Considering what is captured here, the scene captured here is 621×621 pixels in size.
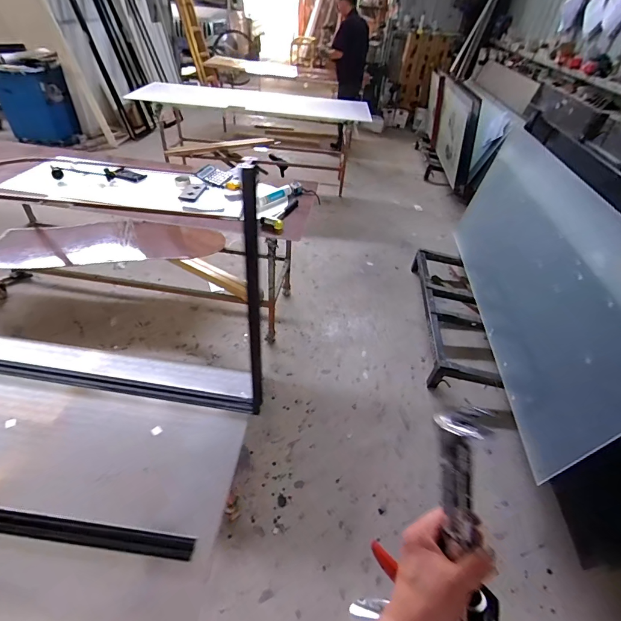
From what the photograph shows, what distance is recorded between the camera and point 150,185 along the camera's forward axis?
6.408ft

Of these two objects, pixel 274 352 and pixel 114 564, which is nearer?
pixel 114 564

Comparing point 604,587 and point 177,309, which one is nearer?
point 604,587

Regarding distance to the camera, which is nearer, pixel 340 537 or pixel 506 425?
pixel 340 537

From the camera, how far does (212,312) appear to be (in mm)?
2359

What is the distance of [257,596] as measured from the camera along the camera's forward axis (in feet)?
4.253

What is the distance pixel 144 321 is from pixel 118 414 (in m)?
1.666

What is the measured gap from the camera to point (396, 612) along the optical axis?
1.130 ft

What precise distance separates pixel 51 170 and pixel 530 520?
112.07 inches

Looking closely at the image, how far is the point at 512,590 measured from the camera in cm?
135.9

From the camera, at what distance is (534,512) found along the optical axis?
1.497m

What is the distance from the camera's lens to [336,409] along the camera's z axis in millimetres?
1900

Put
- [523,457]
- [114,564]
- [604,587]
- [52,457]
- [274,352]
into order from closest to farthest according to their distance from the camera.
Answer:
[114,564]
[52,457]
[604,587]
[523,457]
[274,352]

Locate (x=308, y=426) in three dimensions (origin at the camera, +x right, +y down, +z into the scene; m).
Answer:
(-0.008, 0.583, 1.807)

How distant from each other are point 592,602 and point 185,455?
1602mm

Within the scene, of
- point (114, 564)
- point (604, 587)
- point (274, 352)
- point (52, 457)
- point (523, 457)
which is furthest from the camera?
point (274, 352)

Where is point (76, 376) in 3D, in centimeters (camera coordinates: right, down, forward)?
(-58.9, 16.8, 90.5)

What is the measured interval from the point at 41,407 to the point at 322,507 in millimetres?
1148

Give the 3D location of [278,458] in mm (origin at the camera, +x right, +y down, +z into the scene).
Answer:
(-148, 695, 1681)

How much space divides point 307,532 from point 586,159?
8.472ft

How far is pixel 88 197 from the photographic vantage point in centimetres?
180.8

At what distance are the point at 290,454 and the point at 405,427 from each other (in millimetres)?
598

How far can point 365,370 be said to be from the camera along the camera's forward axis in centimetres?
215.8
